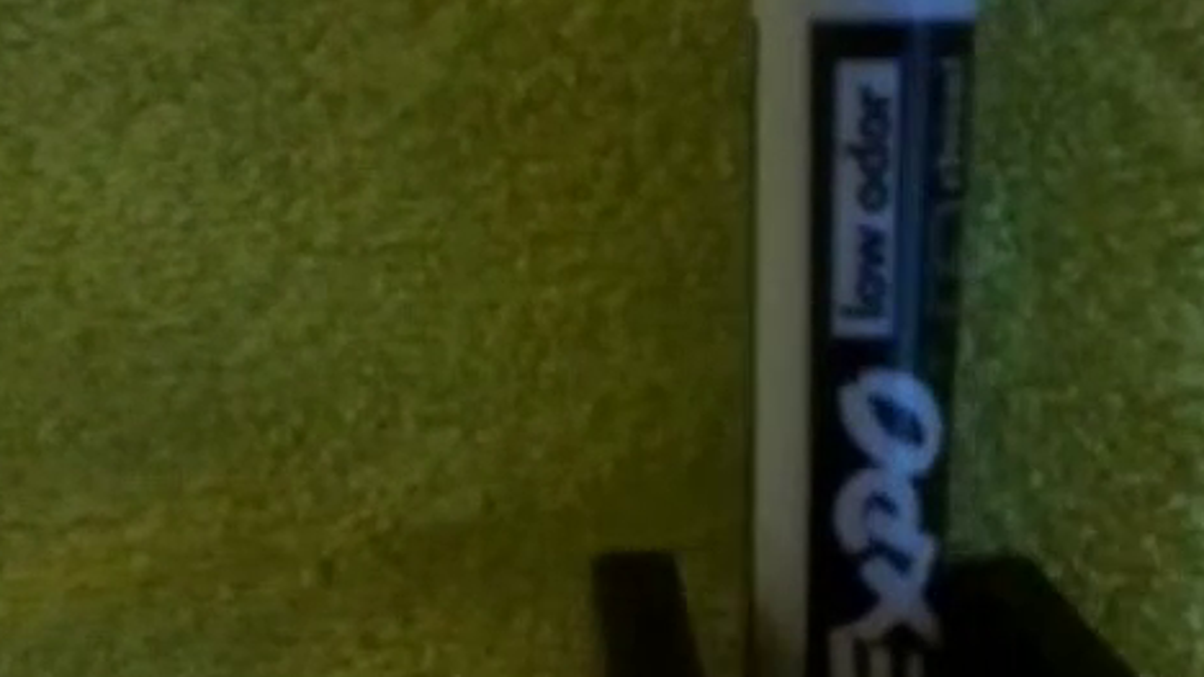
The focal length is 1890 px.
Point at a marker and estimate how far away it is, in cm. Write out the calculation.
Location: (868, 230)
Opposite edges: (751, 408), (947, 417)
Size in pixels = √((947 − 751)² + (417 − 408)²) = 196 px
Physical size ≈ 1.6 cm
Depth = focal length × physical size / size in pixels = 1890 × 1.6 / 196 = 15.4 cm
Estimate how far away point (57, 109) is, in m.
0.192
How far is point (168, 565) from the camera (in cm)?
19.8
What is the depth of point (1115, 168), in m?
0.161
